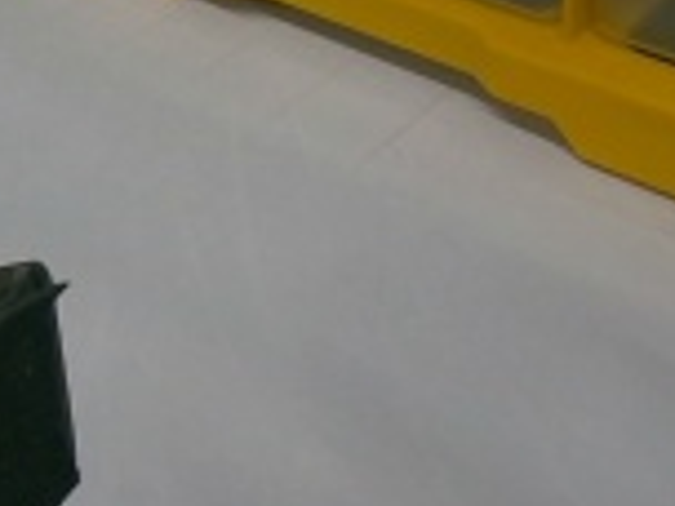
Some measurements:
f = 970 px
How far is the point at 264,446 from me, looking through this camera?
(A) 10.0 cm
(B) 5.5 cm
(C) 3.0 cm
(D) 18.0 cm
(D)
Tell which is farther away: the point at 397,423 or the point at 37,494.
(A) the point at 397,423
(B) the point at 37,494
(A)
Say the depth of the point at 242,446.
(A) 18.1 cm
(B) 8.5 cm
(A)
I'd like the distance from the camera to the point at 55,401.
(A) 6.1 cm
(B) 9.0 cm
(B)
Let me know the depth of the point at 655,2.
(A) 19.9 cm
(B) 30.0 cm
(A)
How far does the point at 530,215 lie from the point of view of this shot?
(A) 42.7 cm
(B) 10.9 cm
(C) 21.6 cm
(C)
